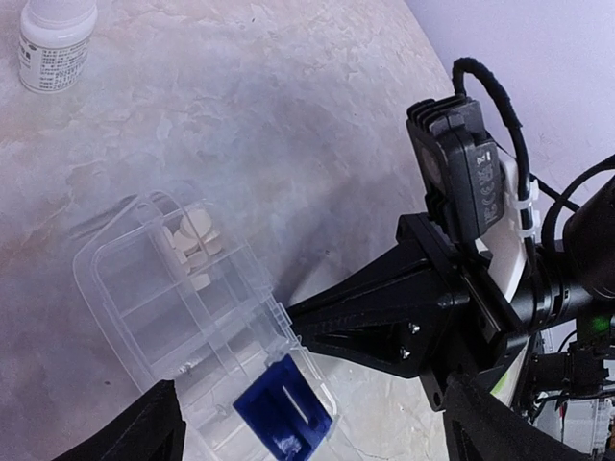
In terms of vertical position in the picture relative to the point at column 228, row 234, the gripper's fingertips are further down.
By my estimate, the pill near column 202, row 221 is 6.2 in from the camera.
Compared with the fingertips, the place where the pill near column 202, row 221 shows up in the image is higher.
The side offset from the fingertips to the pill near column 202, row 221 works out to 2.1 in to the left.
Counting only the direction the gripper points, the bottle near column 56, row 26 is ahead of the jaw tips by 1.8 in.
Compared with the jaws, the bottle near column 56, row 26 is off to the left.
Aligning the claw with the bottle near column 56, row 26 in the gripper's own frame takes 3.7 in to the left and 4.6 in up.
